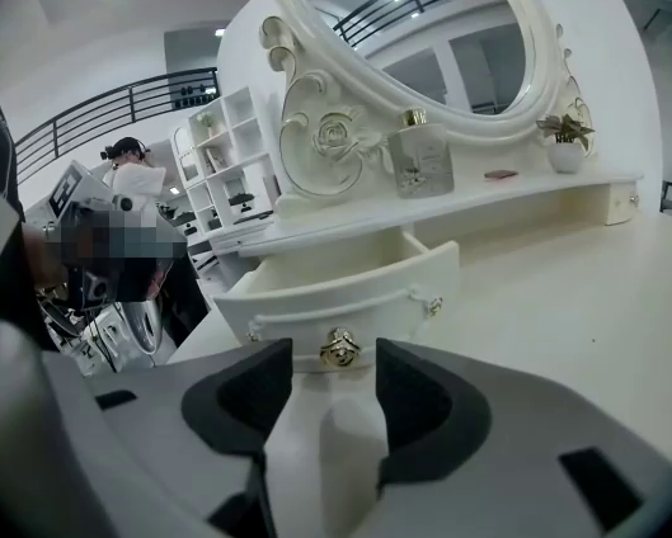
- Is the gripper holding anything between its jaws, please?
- No, there is nothing held between the jaws.
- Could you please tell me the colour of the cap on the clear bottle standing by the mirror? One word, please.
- Gold
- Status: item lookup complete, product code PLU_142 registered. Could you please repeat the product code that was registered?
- PLU_142
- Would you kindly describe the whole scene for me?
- A gripper with dark-tipped jaws faces an ornate white dressing table with an oval mirror and a small drawer. A bottle and a potted plant sit on its raised shelf. On the left are people, one with a device in front of them, along with white shelving and a balcony with a dark railing.
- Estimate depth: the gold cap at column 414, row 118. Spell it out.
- Fifteen centimetres.
